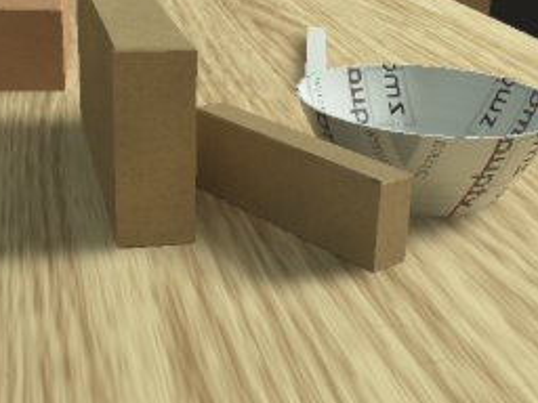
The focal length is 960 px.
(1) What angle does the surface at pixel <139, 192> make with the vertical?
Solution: Approx. 0 deg
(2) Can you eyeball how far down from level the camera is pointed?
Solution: Approx. 22 deg
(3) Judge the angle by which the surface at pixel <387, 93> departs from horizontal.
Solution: Approx. 62 deg
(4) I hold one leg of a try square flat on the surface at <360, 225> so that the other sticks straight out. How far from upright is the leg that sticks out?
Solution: Approx. 90 deg
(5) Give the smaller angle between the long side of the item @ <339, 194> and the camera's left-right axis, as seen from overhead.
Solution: Approx. 49 deg
